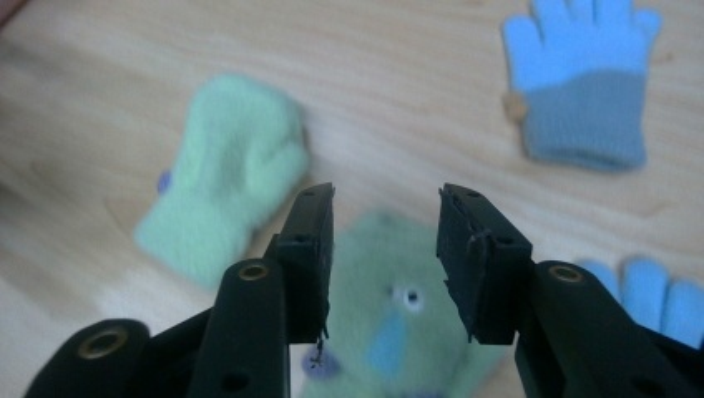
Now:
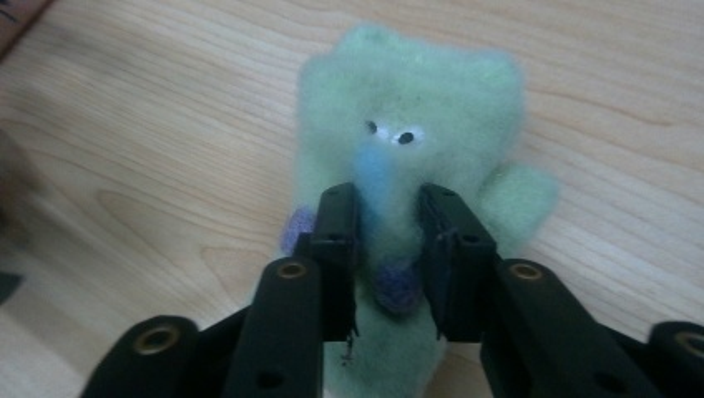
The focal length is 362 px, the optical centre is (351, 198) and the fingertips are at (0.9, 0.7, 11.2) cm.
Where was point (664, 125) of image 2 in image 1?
[425, 110]
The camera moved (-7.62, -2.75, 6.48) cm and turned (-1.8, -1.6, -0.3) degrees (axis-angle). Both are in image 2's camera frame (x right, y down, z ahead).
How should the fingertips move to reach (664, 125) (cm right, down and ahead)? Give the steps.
In image 1: (425, 110)
Lens distortion: small
With the camera's turn undone = (425, 110) rotated by (1.8, 1.6, 0.3) degrees = (437, 98)
Shift in x = 437 - 664 = -227 px
Pixels from centre = 437 - 351 = 86 px
Depth = (focal length * move right - pixels from centre * move ahead) / shift = (362 * (-7.62) - 86 * 6.48) / (-227) = (-2758.44 - 557.28) / (-227) = -3315.72 / (-227) = 14.6 cm
Right of the camera ≈ 12.8 cm
Down from the camera ≈ -3.0 cm
Offset = (right, down, depth) - fingertips = (12.8, -3.0, 14.6) - (0.9, 0.7, 11.2) = (11.9, -3.7, 3.4) cm
Between the fingers? no
